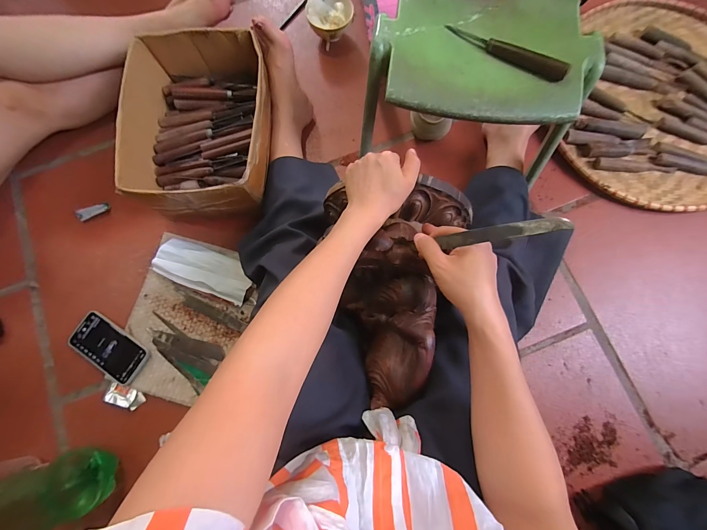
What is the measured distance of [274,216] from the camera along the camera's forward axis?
1.829ft

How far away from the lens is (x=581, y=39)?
0.428m

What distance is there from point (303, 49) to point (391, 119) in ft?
0.914

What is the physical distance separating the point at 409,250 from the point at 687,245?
617 mm

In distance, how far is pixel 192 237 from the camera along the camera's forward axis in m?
0.684

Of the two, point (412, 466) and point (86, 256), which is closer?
point (412, 466)

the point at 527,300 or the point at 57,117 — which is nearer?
the point at 527,300

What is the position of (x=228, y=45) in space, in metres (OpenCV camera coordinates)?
(-0.239, -0.419, 0.606)

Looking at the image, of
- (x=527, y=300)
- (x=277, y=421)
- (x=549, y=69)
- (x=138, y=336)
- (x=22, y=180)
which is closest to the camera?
(x=277, y=421)

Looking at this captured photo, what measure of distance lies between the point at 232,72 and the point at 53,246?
0.520 meters

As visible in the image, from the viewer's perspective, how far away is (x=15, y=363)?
631 millimetres

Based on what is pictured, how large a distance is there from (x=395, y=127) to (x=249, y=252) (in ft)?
1.345

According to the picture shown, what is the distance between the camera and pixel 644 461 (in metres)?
0.552

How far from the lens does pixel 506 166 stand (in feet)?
2.033

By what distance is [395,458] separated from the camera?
314 millimetres

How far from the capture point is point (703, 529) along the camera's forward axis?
1.582 feet

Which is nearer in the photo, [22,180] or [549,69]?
[549,69]

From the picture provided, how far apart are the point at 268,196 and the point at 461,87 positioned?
36.7cm

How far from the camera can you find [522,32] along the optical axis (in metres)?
0.458

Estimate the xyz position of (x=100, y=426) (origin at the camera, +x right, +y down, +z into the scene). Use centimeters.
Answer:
(-46.4, 29.6, 58.2)

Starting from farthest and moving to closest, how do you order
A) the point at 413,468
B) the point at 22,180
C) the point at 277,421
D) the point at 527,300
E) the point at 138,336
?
the point at 22,180 → the point at 138,336 → the point at 527,300 → the point at 413,468 → the point at 277,421

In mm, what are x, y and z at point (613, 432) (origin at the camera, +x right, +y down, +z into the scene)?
(464, 300, 567)

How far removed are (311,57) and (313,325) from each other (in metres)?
0.698
